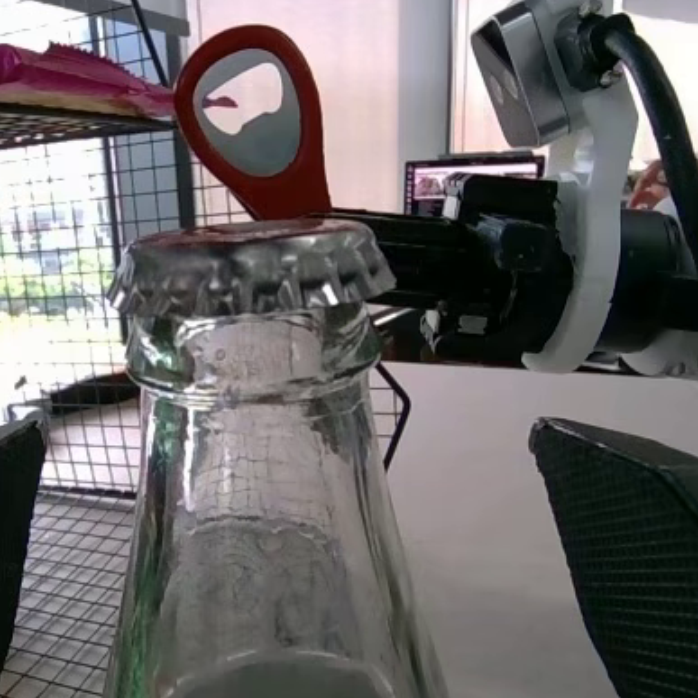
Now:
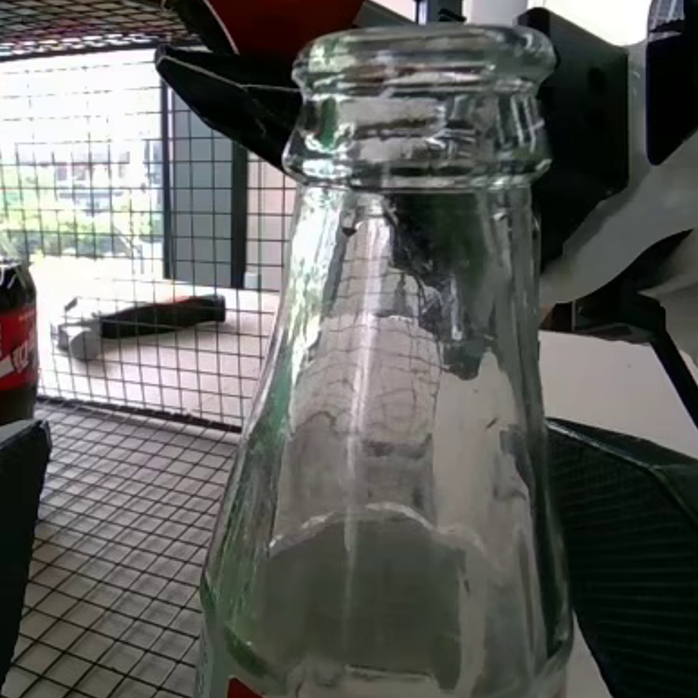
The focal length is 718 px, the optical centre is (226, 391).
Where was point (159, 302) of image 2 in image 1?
[114, 369]
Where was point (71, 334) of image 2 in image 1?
[20, 414]
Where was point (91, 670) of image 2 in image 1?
out of view
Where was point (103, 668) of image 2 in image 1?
out of view
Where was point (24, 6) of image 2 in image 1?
out of view
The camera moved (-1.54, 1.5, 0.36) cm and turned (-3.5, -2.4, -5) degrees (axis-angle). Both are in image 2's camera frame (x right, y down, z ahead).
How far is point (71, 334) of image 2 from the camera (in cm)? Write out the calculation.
In image 1: (20, 414)
Lens distortion: small
With the camera's turn undone = (20, 414) rotated by (3.5, 2.4, 5) degrees = (53, 354)
Disparity in y = 354 - 334 = 20 px
Pixels from centre = 354 - 391 = -37 px
Depth = (focal length · move down - pixels from centre · move ahead) / disparity = (718 · 1.5 - (-37) · 0.36) / 20 = (1077 - (-13.32)) / 20 = 1090.32 / 20 = 54.5 cm
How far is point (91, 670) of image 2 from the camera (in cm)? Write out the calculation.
In image 1: out of view, so can't triangulate
Estimated depth ≈ 23.2 cm
